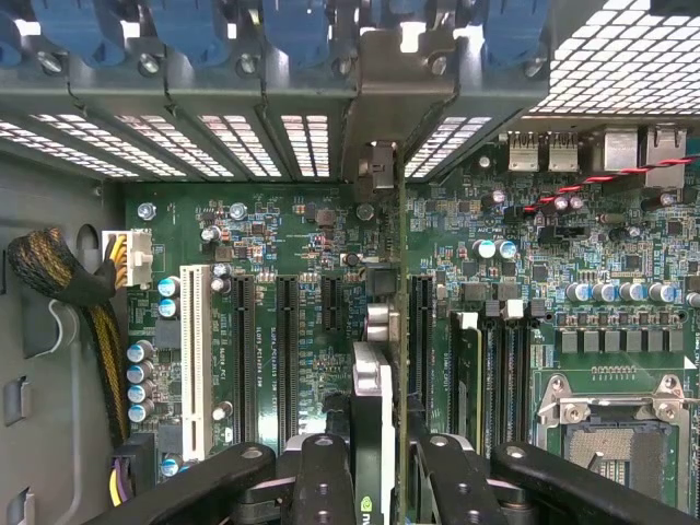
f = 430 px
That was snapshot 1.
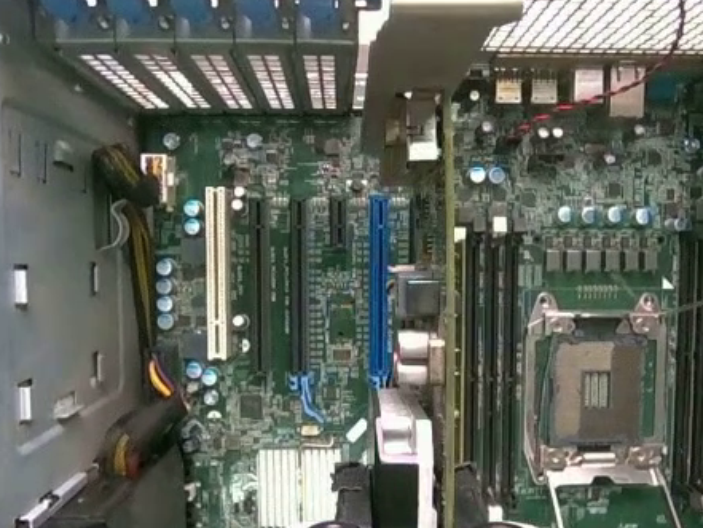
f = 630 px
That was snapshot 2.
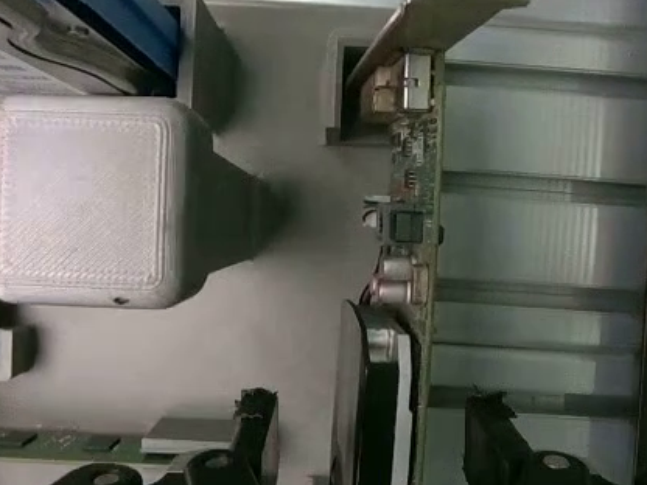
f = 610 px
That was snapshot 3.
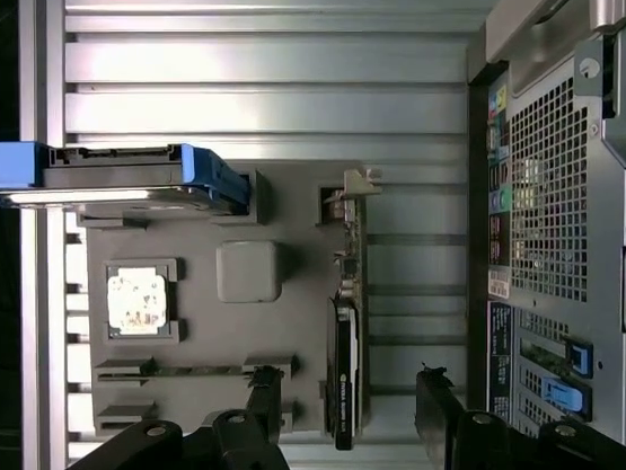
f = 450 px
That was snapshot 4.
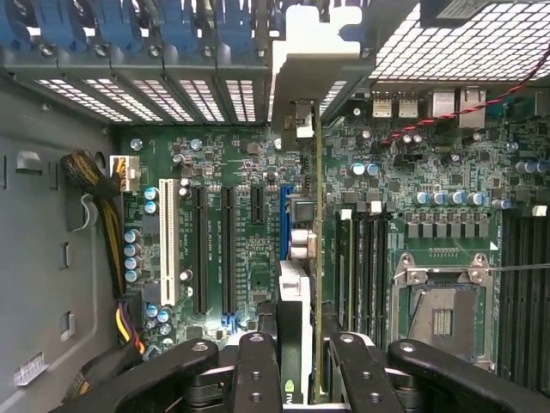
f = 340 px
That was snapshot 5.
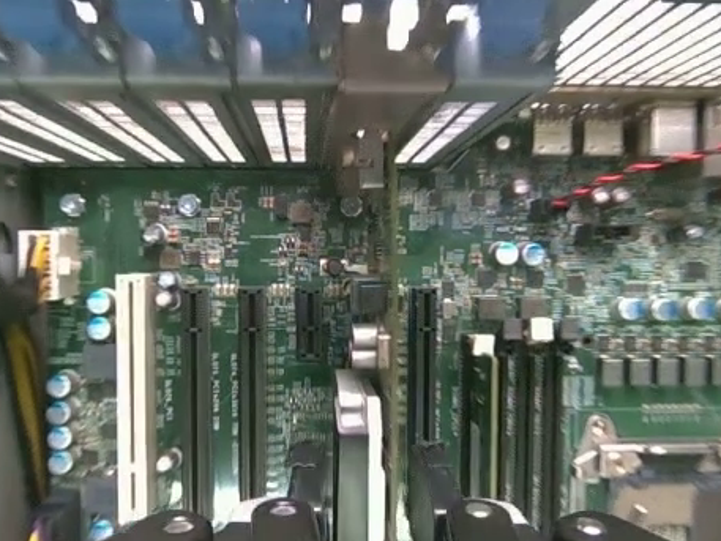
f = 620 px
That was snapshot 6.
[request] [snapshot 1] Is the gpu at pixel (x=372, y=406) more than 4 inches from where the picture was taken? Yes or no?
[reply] yes
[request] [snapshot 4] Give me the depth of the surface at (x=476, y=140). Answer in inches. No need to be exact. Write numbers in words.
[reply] thirteen inches
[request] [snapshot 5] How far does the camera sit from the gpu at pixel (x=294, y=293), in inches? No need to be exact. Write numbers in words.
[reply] five inches
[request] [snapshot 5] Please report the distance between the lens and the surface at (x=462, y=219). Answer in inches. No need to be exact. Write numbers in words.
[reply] ten inches
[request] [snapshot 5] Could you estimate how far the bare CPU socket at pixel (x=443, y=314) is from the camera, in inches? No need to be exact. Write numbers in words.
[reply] ten inches
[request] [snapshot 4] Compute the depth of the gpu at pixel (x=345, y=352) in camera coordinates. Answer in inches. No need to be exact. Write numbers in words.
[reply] eleven inches
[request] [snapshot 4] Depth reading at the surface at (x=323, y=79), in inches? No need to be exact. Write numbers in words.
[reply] fourteen inches
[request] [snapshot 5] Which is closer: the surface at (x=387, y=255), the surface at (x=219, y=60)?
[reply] the surface at (x=219, y=60)
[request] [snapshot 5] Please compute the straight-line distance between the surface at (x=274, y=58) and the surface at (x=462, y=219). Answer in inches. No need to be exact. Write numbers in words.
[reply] eight inches
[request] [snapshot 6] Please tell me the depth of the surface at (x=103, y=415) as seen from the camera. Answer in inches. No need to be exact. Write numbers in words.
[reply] nine inches
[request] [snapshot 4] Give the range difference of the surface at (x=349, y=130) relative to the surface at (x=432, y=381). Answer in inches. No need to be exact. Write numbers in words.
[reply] eight inches
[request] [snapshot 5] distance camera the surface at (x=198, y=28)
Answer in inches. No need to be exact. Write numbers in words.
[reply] five inches
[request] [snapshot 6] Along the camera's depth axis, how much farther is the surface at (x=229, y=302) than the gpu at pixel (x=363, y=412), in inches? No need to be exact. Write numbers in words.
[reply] three inches
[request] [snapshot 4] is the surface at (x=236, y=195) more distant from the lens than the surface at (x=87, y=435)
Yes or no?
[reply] no
